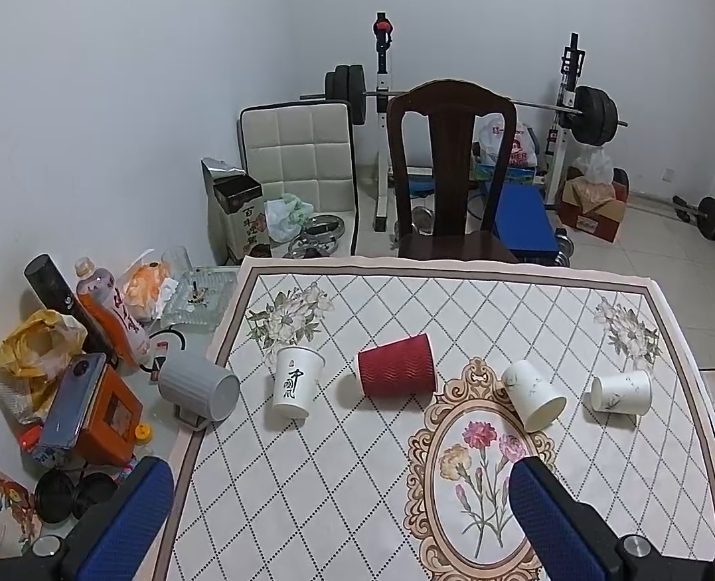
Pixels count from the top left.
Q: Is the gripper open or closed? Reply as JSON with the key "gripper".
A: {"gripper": "open"}
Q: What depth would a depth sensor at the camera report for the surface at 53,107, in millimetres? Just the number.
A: 523
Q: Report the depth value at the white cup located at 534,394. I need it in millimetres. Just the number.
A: 506
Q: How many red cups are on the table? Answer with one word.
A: One
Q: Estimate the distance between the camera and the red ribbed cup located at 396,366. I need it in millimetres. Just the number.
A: 546
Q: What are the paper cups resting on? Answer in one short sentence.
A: They are on a table covered with a pale tablecloth that has a diamond pattern and printed flowers.
